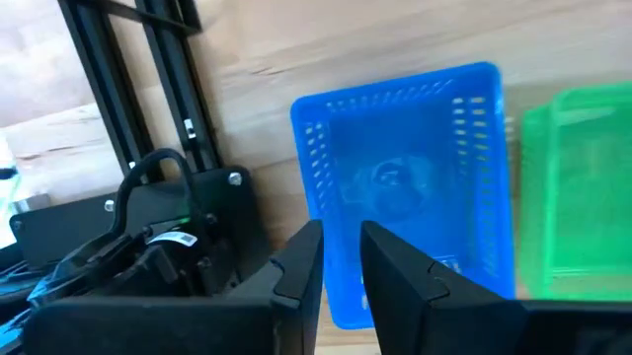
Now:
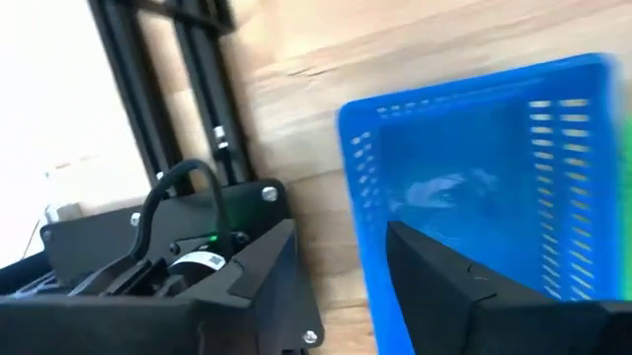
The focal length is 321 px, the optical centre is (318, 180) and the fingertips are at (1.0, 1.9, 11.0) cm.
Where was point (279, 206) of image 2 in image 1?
[244, 190]
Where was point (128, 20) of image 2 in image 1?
[99, 21]
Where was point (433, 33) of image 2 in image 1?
[376, 39]
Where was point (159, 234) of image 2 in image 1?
[133, 218]
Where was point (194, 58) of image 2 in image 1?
[163, 57]
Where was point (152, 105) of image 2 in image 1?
[123, 98]
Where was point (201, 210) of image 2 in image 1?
[173, 195]
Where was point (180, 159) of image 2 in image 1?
[151, 149]
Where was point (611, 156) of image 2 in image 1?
[501, 142]
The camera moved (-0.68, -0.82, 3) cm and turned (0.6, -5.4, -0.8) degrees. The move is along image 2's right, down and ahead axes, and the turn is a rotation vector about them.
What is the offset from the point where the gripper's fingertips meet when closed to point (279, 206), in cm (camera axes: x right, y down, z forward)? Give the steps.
Match in image 1: (244, 190)
Lens distortion: small
Without the rotation = (244, 190) rotated by (-0.6, 5.4, 0.8) degrees = (275, 192)
Disparity in y = 192 - 206 = -14 px
Pixels from centre = 192 - 180 = 12 px
Depth = (focal length × move down - pixels from centre × move ahead) / disparity = (321 × (-0.82) - 12 × 3) / (-14) = (-263.22 - 36) / (-14) = -299.22 / (-14) = 21.4 cm
Right of the camera = (x - centre x) × depth / focal length = (279 - 318) × 21.4 / 321 = -2.6 cm
Down from the camera = (y - centre y) × depth / focal length = (206 - 180) × 21.4 / 321 = 1.7 cm
Offset = (right, down, depth) - fingertips = (-2.6, 1.7, 21.4) - (1.0, 1.9, 11.0) = (-3.6, -0.2, 10.4) cm
Between the fingers? no
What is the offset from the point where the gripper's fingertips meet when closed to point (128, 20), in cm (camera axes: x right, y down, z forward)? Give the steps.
Match in image 1: (99, 21)
Lens distortion: small, but the point shifts too little to triangulate reliably
Estimated depth ≈ 20.8 cm
Right of the camera ≈ -12.5 cm
Down from the camera ≈ -10.6 cm
Offset = (right, down, depth) - fingertips = (-12.5, -10.6, 20.8) - (1.0, 1.9, 11.0) = (-13.5, -12.5, 9.8) cm
Between the fingers? no
